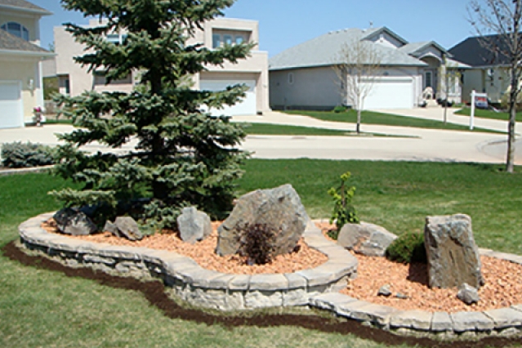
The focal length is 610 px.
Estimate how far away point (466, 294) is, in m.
5.99
